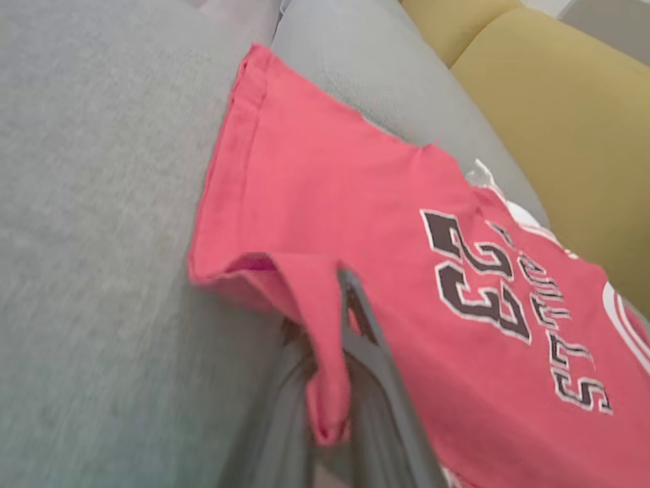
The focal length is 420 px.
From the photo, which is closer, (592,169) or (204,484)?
(204,484)

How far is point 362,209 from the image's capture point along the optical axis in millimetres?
241

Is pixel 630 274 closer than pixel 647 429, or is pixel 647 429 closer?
pixel 647 429

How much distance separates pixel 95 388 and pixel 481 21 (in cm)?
179.5

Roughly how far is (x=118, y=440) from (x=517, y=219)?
0.391 meters

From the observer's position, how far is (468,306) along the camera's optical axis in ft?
0.759

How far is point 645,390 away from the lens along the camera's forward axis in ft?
0.954

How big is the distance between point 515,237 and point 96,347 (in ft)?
1.123

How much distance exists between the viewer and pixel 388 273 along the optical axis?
0.213m

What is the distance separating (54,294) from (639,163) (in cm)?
92.1

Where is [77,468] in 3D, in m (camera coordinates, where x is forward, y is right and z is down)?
(0.103, -0.063, 0.058)

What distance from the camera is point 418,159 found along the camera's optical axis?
0.347 meters

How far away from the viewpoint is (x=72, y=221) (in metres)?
0.140

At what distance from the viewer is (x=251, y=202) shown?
0.620 feet

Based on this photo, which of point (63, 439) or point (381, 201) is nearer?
point (63, 439)

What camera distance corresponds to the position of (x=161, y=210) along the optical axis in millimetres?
164

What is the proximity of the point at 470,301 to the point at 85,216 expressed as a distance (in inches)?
7.74

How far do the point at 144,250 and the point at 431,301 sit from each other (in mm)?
141

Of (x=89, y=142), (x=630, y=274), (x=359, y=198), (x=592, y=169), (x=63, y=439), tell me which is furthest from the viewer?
(x=592, y=169)

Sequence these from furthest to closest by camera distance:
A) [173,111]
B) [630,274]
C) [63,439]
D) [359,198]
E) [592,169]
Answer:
[592,169] → [630,274] → [359,198] → [173,111] → [63,439]

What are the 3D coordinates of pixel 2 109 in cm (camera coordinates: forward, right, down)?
(15.2, -12.0, -5.0)

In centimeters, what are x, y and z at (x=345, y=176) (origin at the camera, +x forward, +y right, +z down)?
(25.8, 1.3, -4.2)

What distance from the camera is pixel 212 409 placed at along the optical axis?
130mm
